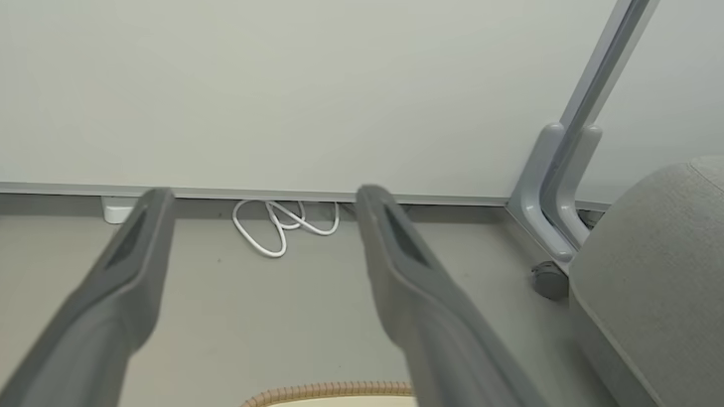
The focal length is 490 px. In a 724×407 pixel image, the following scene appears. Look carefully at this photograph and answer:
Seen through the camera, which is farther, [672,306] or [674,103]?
[674,103]

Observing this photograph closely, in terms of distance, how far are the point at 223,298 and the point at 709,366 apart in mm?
576

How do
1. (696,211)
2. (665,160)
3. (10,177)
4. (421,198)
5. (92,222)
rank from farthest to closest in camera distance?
(665,160) → (421,198) → (92,222) → (10,177) → (696,211)

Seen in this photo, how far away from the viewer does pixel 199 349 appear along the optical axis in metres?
0.636

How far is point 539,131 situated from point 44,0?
31.80 inches

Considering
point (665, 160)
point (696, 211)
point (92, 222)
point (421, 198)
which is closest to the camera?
point (696, 211)

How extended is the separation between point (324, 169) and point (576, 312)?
42.4 cm

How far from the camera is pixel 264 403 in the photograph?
1.418 ft

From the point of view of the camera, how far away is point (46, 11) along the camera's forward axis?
0.551m

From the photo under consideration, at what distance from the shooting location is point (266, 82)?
0.699 m

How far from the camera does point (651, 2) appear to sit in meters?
0.793

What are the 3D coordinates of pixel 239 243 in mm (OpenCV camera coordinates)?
(-208, 70, 815)

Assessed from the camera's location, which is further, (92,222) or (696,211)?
(92,222)

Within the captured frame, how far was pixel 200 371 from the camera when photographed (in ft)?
2.005

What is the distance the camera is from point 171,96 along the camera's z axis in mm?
670

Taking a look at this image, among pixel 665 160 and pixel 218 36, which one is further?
pixel 665 160

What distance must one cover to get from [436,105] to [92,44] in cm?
53.0

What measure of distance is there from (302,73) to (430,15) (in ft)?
0.667

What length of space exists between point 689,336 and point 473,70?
442 mm

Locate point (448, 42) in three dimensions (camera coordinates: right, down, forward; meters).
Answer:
(0.129, -0.244, 0.742)

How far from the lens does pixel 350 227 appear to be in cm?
91.8

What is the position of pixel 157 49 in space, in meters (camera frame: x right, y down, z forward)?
(-0.281, -0.214, 0.622)

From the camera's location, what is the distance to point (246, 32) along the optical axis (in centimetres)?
64.4
